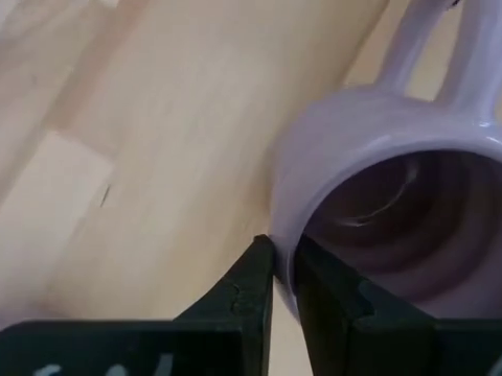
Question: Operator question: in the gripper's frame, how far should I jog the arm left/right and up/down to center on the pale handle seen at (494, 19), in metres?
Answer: Shift 0.060 metres to the right and 0.068 metres up.

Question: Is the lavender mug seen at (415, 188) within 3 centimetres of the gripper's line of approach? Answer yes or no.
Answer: no

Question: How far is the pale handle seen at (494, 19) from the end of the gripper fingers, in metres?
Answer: 0.092 metres.

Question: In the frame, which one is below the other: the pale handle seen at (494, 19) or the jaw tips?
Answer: The jaw tips appear below the pale handle seen at (494, 19) in the frame.

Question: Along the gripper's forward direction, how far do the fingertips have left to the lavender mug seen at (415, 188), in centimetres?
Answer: About 4.6 centimetres along the axis.

